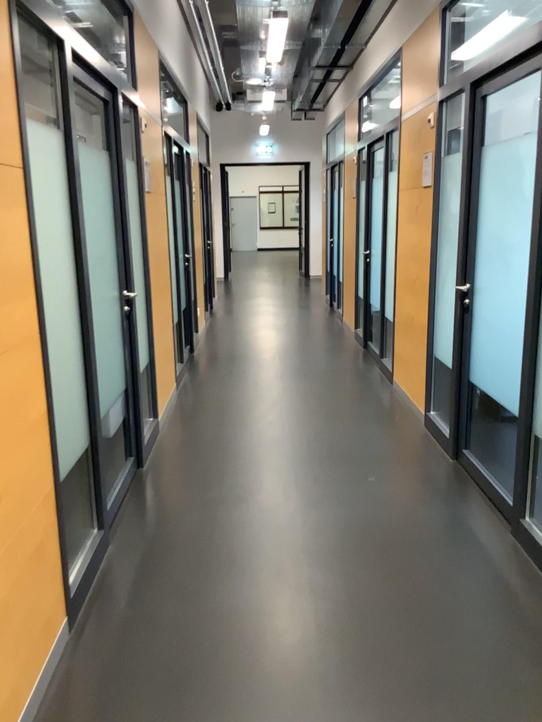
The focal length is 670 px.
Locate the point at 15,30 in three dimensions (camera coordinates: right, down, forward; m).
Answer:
(-0.74, -0.96, 1.93)

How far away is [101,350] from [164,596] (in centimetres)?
115

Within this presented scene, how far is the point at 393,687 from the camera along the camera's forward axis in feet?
6.72

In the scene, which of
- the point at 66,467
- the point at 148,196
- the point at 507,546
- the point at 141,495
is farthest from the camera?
the point at 148,196

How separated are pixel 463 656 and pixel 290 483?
1.55 metres

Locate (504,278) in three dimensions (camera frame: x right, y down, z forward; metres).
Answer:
(1.07, -0.38, 3.07)

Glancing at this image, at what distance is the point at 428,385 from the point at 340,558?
1.89 metres

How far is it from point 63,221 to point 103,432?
3.29 feet

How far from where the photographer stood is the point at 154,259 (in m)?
4.30

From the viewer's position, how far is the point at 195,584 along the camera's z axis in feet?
8.66

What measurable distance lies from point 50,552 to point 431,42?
3568 millimetres

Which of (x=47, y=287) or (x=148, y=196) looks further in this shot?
(x=148, y=196)

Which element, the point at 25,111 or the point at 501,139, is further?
the point at 501,139

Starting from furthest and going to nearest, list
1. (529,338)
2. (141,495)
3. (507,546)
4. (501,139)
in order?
(141,495) → (501,139) → (507,546) → (529,338)

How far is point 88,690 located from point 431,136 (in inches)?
141

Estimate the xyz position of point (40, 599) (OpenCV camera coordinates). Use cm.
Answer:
(-72, 74, 208)

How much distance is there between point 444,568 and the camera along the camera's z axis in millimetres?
2721

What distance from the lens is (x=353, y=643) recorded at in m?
2.26

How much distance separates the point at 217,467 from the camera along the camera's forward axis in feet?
12.7

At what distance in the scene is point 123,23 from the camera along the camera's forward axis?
12.5 ft

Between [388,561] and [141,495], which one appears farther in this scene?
[141,495]

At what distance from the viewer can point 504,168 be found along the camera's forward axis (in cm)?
306

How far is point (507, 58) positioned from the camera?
291 cm
